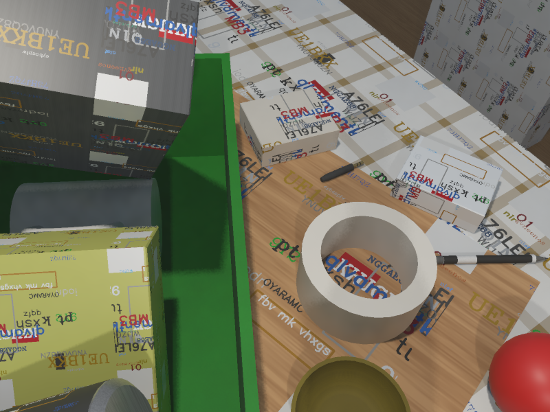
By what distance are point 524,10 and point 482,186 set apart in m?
1.093

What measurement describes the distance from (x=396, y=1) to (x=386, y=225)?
6.205 feet

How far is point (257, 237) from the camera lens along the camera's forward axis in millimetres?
465

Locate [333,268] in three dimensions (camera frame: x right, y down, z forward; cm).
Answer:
(5.1, 5.5, 45.0)

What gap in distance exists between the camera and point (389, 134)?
0.557 metres

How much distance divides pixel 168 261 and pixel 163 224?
0.040m

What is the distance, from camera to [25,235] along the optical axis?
1.013 ft

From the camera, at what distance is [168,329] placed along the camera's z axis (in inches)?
15.92

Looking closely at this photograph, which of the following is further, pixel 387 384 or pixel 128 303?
pixel 387 384

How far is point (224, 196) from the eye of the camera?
489 mm

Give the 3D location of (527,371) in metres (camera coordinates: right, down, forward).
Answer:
(0.167, 0.110, 0.343)

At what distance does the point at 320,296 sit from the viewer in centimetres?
38.3

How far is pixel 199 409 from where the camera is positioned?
0.369 metres

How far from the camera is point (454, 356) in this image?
407 millimetres

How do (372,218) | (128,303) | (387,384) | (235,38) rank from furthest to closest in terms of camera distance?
(235,38)
(372,218)
(387,384)
(128,303)

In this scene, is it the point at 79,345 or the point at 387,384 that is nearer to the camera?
the point at 79,345

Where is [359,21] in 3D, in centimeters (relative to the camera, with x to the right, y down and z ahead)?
(11.2, -24.4, 68.6)

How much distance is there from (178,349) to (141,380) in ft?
0.387

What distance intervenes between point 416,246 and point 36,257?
0.908 ft

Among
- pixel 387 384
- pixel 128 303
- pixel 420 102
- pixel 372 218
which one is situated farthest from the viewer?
pixel 420 102

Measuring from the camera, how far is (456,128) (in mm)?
570

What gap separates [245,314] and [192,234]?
18.4 centimetres
